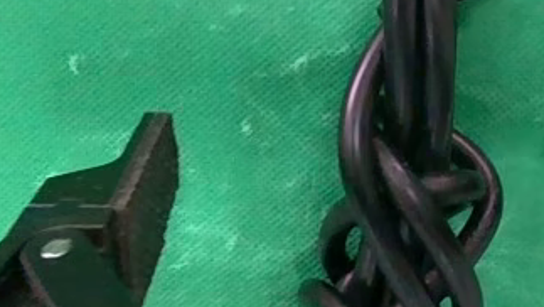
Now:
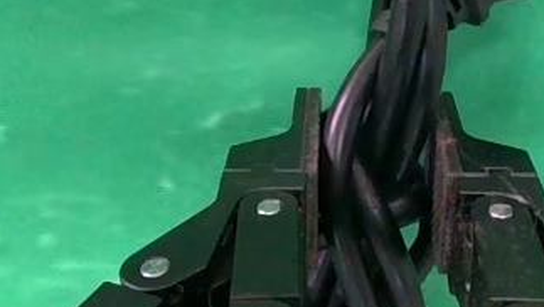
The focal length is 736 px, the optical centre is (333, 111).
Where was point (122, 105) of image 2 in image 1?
[204, 42]
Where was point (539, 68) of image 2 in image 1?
out of view
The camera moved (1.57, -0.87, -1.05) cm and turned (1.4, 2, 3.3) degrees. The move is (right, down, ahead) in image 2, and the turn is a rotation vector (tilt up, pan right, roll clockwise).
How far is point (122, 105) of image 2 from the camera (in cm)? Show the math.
Same point in image 1: (204, 42)
Lens distortion: small
Corrected for the turn = (204, 42) rotated by (-1.4, -2, -3.3) degrees = (174, 68)
Parallax in x = 174 − 122 = 52 px
Pixels from centre = 174 − 333 = -159 px
Depth = (focal length × move right − pixels from centre × move ahead) / parallax = (736 × 1.57 − (-159) × (-1.05)) / 52 = (1155.52 − 166.95) / 52 = 988.57 / 52 = 19.0 cm
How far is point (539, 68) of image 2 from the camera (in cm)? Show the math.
Same point in image 1: out of view, so can't triangulate
Depth ≈ 18.7 cm
